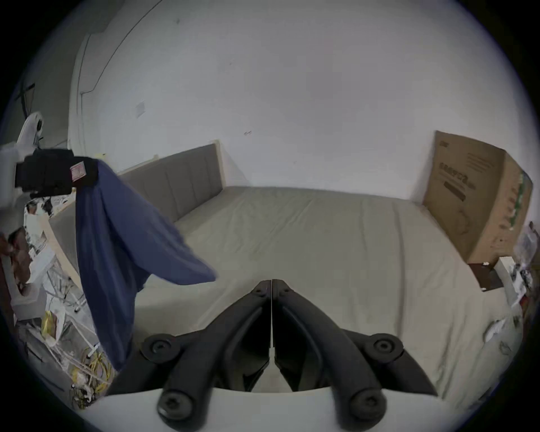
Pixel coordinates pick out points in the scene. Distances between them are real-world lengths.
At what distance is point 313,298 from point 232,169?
1067mm

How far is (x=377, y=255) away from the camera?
461mm

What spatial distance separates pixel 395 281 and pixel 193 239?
0.776 m

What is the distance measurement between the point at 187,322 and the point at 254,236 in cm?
39.6

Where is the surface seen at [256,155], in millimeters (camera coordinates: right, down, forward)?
(-96, -420, 1058)

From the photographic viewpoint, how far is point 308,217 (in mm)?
721

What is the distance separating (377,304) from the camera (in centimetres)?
31.4

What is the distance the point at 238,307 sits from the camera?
75 mm

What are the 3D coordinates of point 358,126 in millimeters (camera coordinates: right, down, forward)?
(510, -518, 735)

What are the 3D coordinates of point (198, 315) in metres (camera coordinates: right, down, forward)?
(-0.187, 0.260, 0.340)

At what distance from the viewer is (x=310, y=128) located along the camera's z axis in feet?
2.780

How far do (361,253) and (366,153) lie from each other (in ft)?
2.117

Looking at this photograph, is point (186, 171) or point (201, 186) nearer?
point (186, 171)

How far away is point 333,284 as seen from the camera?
1.309ft

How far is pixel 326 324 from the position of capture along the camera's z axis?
5.8 cm

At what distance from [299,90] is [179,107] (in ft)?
3.357

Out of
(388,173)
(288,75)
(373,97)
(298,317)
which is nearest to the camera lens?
(298,317)

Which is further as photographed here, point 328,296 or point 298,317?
point 328,296

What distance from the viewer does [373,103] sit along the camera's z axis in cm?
62.6

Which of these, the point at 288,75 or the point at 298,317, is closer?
the point at 298,317

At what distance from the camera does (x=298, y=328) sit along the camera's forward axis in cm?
6.2

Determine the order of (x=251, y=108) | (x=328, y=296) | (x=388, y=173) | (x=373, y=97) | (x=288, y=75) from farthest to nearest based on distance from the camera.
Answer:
(x=251, y=108)
(x=388, y=173)
(x=288, y=75)
(x=373, y=97)
(x=328, y=296)

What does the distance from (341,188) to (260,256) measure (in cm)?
73.2
